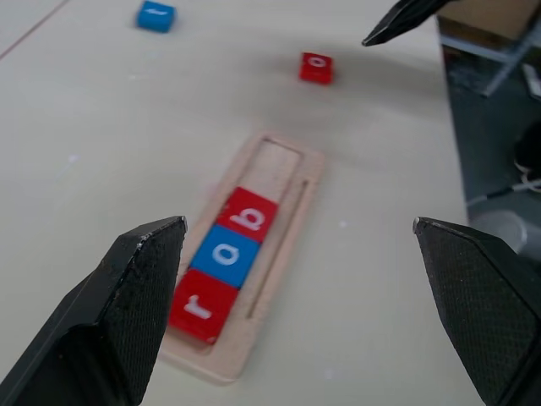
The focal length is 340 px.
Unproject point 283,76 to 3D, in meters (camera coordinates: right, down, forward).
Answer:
(0.012, -0.114, 0.299)

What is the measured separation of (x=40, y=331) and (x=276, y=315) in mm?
141

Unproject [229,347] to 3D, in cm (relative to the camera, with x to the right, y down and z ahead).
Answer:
(-2.1, 7.4, 17.1)

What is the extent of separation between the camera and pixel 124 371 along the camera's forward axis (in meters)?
0.064

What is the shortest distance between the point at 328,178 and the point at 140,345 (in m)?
0.193

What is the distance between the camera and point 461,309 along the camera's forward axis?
7.8 cm

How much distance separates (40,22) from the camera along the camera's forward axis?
27.8 centimetres

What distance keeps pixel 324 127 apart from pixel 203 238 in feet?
0.454

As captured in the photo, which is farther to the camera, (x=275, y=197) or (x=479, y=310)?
(x=275, y=197)

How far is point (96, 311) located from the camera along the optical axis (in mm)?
59

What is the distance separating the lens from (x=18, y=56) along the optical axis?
25.3 cm

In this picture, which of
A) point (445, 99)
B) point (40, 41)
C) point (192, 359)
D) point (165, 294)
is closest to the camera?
point (165, 294)

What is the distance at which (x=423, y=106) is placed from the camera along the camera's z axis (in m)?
0.312

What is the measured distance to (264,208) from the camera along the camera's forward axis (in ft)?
0.698

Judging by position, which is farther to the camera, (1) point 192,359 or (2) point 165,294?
(1) point 192,359

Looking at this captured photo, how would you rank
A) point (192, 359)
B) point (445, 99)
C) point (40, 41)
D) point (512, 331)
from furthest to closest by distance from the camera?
point (445, 99), point (40, 41), point (192, 359), point (512, 331)

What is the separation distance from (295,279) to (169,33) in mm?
249

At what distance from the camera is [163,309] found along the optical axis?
0.083 metres

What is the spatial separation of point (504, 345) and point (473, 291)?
12mm

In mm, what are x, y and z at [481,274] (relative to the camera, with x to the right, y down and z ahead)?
(45, 15, 70)

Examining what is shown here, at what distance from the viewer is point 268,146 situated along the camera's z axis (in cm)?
24.9

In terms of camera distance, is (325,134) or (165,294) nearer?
(165,294)

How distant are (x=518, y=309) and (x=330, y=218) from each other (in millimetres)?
166
